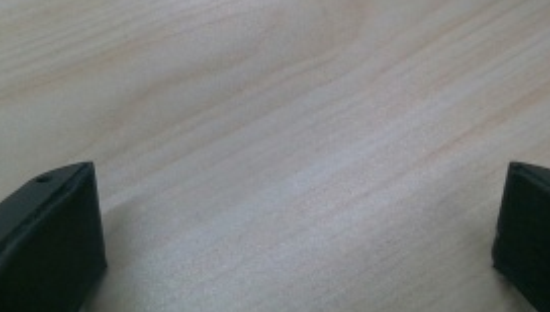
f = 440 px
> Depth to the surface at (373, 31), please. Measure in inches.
5.2 inches
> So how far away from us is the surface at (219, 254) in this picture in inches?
3.9 inches
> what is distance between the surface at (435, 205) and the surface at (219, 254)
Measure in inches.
2.1 inches
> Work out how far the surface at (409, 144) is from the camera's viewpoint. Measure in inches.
4.5 inches
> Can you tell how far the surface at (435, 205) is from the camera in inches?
4.2 inches
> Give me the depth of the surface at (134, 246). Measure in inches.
3.9 inches
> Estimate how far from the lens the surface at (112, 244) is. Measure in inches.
3.9 inches
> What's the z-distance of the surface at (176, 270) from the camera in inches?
3.8 inches
